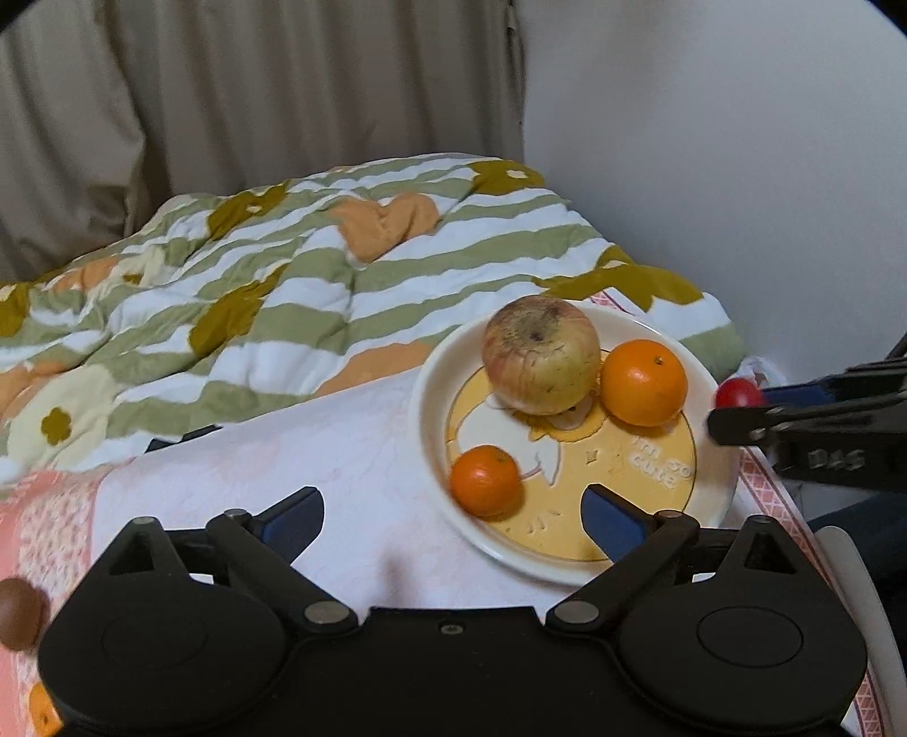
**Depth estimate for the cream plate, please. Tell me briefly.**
It's roughly 10.5 inches from the lens.

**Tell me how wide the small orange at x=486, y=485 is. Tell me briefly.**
Close to 1.4 inches.

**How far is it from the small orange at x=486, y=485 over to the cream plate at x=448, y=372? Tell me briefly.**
Close to 3.5 inches.

